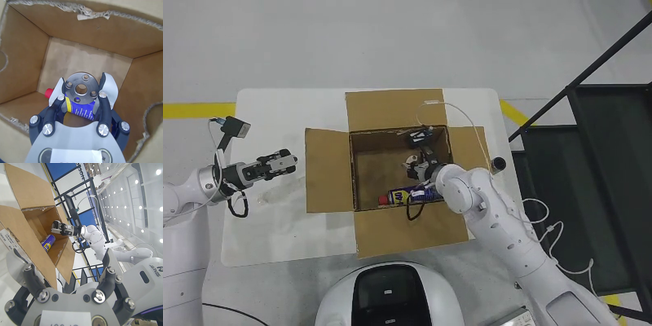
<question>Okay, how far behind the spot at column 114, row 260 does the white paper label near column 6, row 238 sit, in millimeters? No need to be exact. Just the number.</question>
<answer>123</answer>
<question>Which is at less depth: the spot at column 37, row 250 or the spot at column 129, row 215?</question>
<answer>spot at column 37, row 250</answer>
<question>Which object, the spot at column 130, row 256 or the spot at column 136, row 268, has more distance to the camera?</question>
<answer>spot at column 130, row 256</answer>
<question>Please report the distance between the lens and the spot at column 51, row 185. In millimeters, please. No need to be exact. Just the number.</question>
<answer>2539</answer>
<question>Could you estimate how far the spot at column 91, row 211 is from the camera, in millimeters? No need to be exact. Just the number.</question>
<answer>2992</answer>
